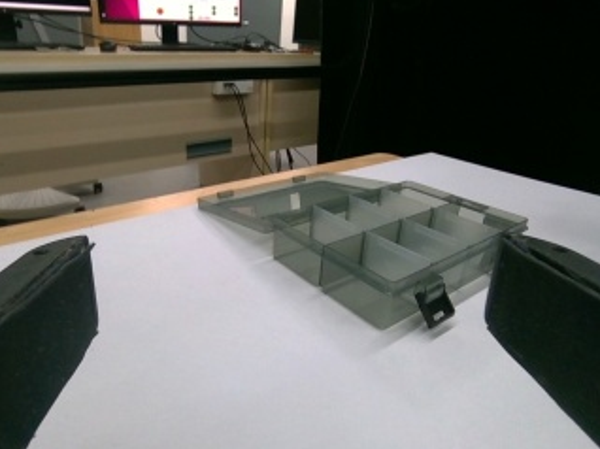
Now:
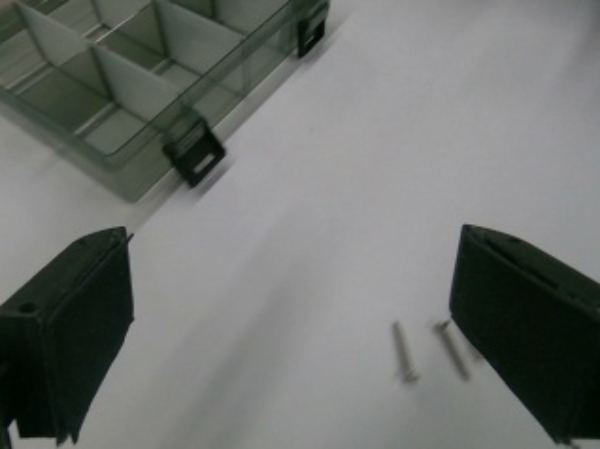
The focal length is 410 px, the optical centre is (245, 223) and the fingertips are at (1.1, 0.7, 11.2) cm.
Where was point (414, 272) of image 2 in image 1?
out of view
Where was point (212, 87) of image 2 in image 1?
[448, 268]
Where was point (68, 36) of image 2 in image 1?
[344, 226]
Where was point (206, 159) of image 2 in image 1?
[439, 313]
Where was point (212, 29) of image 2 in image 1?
[443, 238]
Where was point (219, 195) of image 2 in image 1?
[448, 341]
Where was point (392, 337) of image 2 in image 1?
out of view
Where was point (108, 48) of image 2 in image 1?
[376, 234]
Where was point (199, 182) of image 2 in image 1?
[434, 327]
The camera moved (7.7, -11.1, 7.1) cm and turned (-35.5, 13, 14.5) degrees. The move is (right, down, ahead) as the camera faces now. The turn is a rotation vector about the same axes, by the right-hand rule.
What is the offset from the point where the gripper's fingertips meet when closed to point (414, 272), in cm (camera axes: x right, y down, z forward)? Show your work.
In image 1: out of view, so can't triangulate
Depth ≈ 18.6 cm
Right of the camera = (x - centre x) × depth / focal length = (414 - 245) × 18.6 / 410 = 7.7 cm
Down from the camera = (y - centre y) × depth / focal length = (272 - 223) × 18.6 / 410 = 2.2 cm
Offset = (right, down, depth) - fingertips = (7.7, 2.2, 18.6) - (1.1, 0.7, 11.2) = (6.6, 1.5, 7.4) cm
If I closed now, would that point be between the fingertips? no
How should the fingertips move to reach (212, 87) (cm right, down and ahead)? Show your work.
In image 1: (448, 268)
Lens distortion: small
Without the rotation = (448, 268) rotated by (35.5, -13, -14.5) degrees = (335, -45)
Disparity in y = -45 - 87 = -132 px
Pixels from centre = -45 - 223 = -268 px
Depth = (focal length × move down - pixels from centre × move ahead) / disparity = (410 × (-11.1) - (-268) × 7.1) / (-132) = (-4551 - (-1902.8)) / (-132) = -2648.2 / (-132) = 20.1 cm
Right of the camera = (x - centre x) × depth / focal length = (212 - 245) × 20.1 / 410 = -1.6 cm
Down from the camera = (y - centre y) × depth / focal length = (87 - 223) × 20.1 / 410 = -6.7 cm
Offset = (right, down, depth) - fingertips = (-1.6, -6.7, 20.1) - (1.1, 0.7, 11.2) = (-2.7, -7.4, 8.9) cm
If I closed now, would that point be between the fingertips? no
